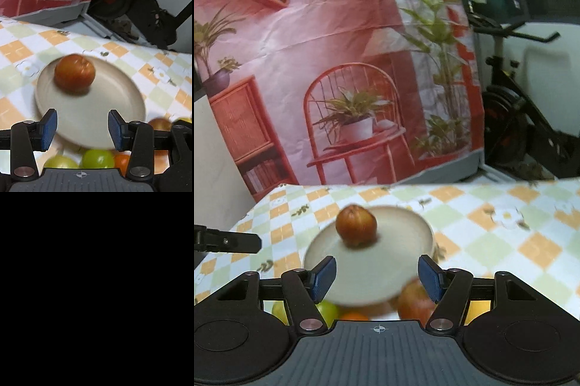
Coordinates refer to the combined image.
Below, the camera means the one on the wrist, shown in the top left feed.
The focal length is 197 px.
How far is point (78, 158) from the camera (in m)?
0.265
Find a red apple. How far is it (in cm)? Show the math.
Location: (75, 72)
Opposite edges: (62, 91), (86, 58)
Size in pixels = sqrt((86 - 62)^2 + (91 - 58)^2) = 41 px
Actual size ≈ 7.2 cm
Distance = focal length * actual size / size in pixels = 197 * 7.2 / 41 = 34.6 cm
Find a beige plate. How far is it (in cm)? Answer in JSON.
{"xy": [112, 100], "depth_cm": 36.2}
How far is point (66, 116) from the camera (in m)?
0.308
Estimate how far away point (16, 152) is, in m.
0.073
